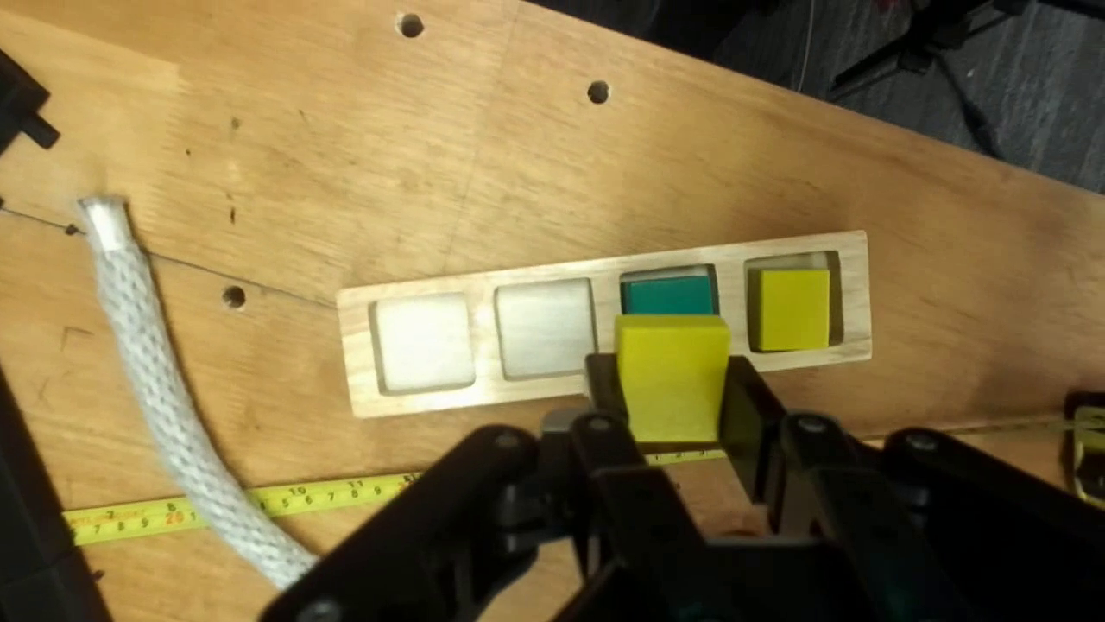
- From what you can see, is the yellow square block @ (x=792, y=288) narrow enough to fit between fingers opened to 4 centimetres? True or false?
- True.
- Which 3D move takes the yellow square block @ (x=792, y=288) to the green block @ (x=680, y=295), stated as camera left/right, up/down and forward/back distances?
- Left 4.6 centimetres, then down 0.3 centimetres, then back 0.9 centimetres.
